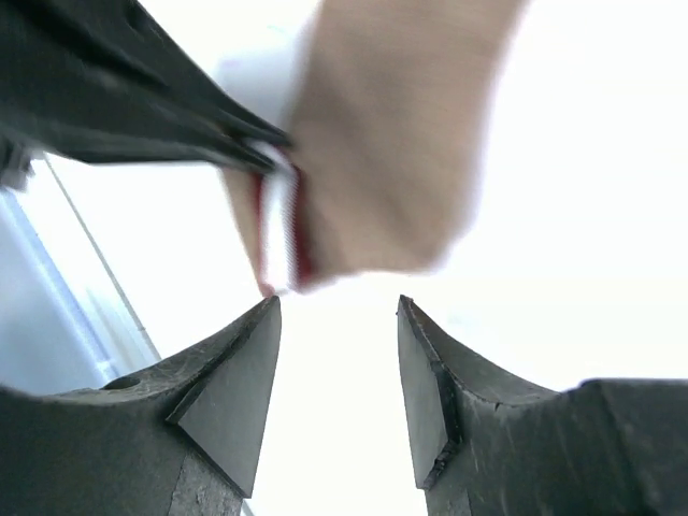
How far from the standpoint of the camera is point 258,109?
19.7 cm

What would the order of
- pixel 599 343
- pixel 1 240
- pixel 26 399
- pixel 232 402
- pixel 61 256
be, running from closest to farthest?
pixel 26 399 → pixel 232 402 → pixel 599 343 → pixel 61 256 → pixel 1 240

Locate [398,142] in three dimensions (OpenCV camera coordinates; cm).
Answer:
(1.8, -4.4, 16.5)

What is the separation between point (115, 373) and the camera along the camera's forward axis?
35.4 centimetres

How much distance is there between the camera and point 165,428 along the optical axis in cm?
6.1

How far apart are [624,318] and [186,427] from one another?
0.478 feet

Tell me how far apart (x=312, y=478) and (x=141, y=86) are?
24.4 cm

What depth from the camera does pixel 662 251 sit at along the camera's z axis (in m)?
0.14

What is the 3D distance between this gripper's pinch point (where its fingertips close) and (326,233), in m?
0.04

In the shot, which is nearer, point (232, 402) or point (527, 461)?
point (527, 461)

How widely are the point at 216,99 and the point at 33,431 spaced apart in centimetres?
12.3

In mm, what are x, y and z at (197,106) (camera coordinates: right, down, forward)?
(-50, -48, 137)

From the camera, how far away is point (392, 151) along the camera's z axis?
6.57 inches

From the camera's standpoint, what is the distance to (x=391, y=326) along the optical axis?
199 millimetres

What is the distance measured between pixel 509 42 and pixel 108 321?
337 mm

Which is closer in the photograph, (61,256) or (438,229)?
(438,229)

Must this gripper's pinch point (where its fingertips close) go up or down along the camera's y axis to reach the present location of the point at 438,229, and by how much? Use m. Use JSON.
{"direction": "up", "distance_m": 0.029}

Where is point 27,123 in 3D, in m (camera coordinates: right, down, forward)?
(-0.072, -0.029, 0.093)

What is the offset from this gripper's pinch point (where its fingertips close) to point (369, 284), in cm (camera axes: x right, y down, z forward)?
(1.3, -0.5, 4.8)

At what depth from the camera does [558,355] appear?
0.535 ft

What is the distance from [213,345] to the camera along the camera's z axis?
10.0 cm

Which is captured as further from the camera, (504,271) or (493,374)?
(504,271)

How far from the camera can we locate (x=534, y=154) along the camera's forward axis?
145mm

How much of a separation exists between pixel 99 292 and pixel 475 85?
0.31 metres

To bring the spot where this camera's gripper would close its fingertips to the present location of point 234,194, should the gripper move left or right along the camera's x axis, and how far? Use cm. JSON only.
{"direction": "left", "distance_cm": 4.7}

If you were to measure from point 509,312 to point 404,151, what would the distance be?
76mm

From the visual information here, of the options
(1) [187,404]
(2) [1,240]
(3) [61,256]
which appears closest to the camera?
(1) [187,404]
